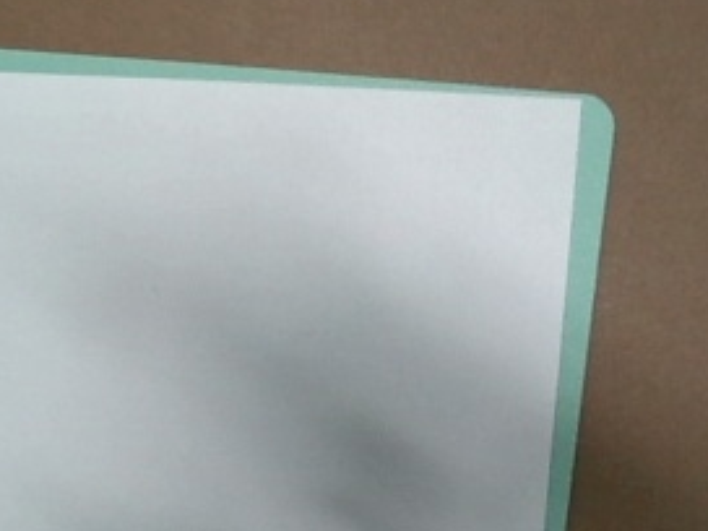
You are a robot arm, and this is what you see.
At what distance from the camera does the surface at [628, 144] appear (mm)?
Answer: 302 millimetres
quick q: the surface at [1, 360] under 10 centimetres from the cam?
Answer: no
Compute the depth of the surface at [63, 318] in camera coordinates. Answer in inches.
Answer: 12.3 inches
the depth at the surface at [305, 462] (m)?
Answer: 0.308 metres
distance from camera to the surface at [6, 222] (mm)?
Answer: 314 millimetres
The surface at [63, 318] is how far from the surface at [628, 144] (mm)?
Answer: 179 millimetres
